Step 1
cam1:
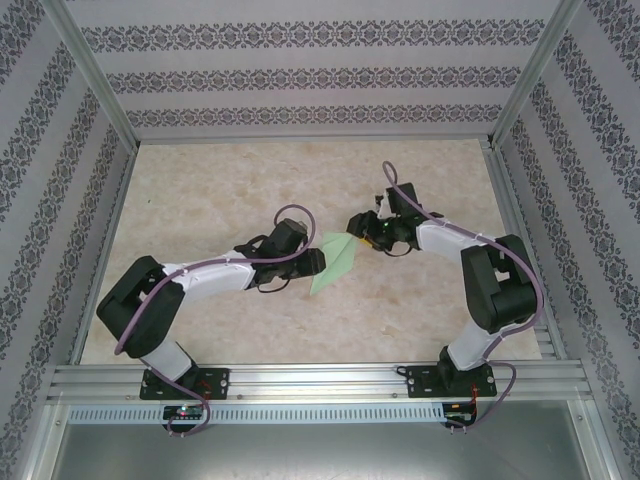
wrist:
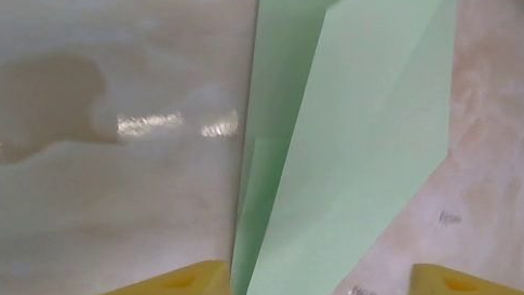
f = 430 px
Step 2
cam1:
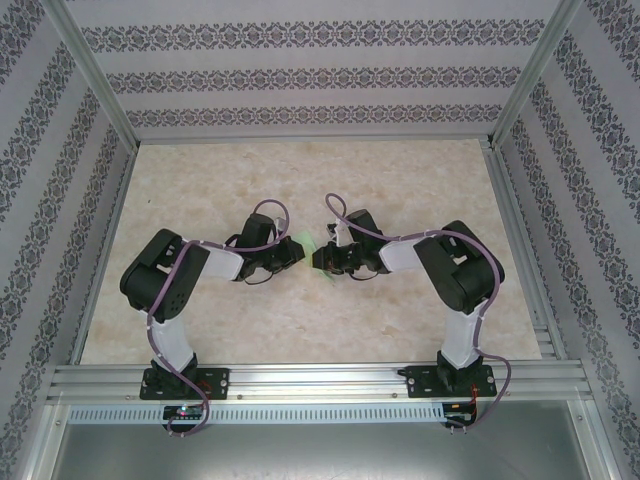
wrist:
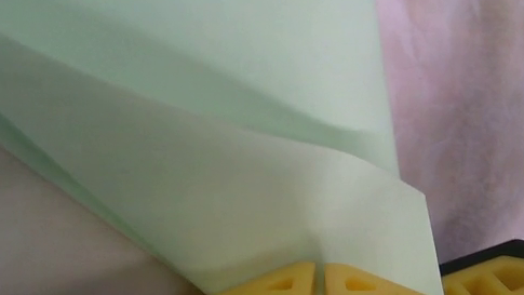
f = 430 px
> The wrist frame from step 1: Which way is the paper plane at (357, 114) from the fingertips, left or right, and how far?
Estimate: 14mm right.
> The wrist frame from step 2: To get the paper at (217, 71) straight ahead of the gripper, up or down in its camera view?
Up, toward the paper at (217, 71).
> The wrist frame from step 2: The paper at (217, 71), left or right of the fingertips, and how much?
Approximately 18mm left.
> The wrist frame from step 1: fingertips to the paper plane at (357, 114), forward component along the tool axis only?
About 80mm, forward only.
